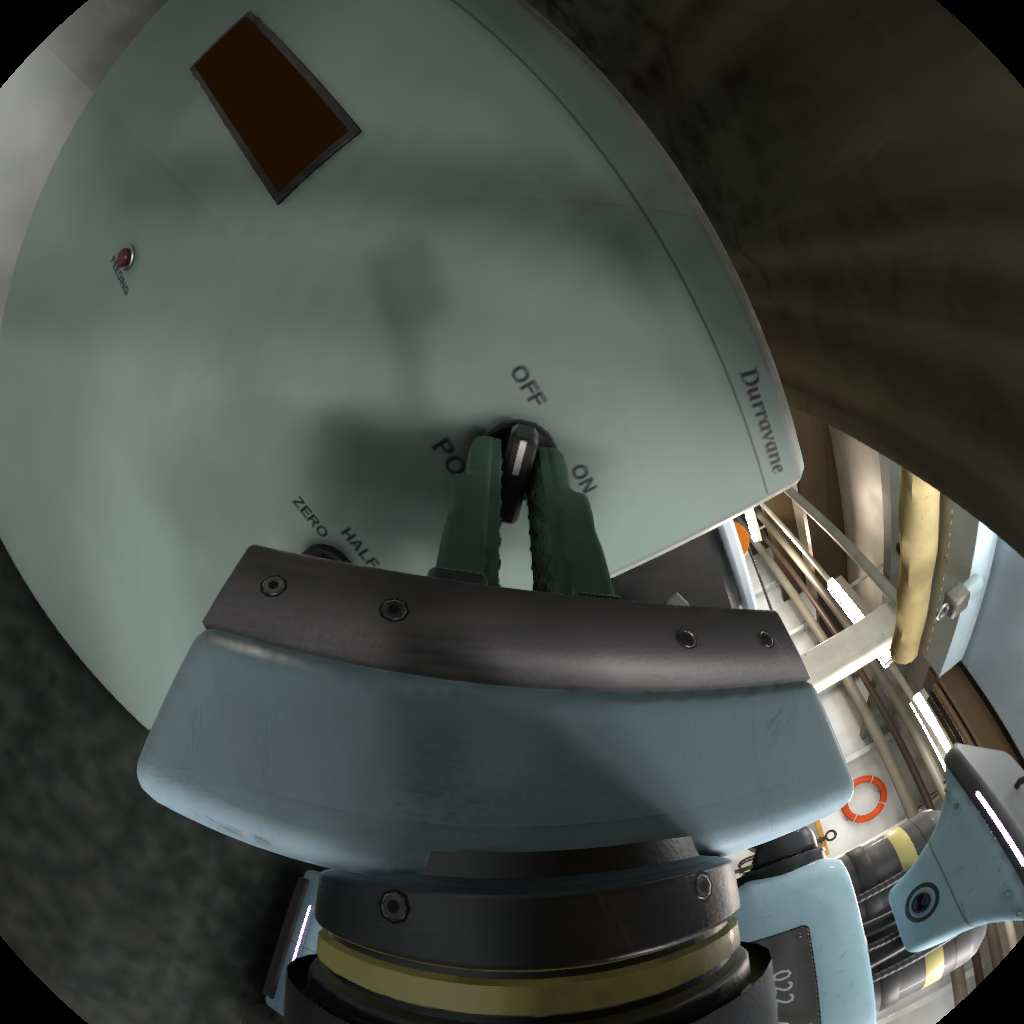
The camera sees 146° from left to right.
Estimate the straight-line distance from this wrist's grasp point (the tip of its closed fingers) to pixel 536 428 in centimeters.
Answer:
1.6

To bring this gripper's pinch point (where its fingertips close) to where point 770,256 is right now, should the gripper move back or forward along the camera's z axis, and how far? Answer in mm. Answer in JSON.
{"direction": "forward", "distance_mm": 37}

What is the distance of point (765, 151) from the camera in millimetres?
120

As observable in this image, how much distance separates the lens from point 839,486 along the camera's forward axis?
327.6 cm

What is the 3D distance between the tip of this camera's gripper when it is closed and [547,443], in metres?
0.015

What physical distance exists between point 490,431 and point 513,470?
0.025 meters

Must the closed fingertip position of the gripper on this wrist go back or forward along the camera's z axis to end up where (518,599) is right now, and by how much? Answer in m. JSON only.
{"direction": "back", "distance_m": 0.086}

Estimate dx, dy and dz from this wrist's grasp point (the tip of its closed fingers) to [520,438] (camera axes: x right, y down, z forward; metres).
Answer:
(0.002, -0.007, -0.019)

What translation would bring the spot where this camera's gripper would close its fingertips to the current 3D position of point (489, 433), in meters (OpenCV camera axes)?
(-0.010, -0.012, 0.001)

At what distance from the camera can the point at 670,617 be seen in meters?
0.069

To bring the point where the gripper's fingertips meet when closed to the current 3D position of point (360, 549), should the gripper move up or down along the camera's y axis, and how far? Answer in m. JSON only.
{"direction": "down", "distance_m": 0.037}

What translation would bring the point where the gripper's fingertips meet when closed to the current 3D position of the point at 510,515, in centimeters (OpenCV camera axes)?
(-0.1, 1.9, -0.7)

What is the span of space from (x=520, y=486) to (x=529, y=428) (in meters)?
0.022

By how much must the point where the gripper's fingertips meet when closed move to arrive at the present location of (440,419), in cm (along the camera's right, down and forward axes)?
(-3.0, -2.0, 0.7)

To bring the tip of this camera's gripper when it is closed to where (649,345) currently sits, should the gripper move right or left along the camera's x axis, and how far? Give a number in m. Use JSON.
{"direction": "right", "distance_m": 0.051}

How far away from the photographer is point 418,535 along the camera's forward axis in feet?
0.609

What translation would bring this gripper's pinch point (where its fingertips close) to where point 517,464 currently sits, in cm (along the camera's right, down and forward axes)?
(0.1, 0.2, -1.6)

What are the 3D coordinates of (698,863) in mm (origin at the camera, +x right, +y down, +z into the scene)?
(22, 41, 30)

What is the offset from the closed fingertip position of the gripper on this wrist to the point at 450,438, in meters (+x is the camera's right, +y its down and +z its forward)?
(-0.026, -0.012, 0.011)
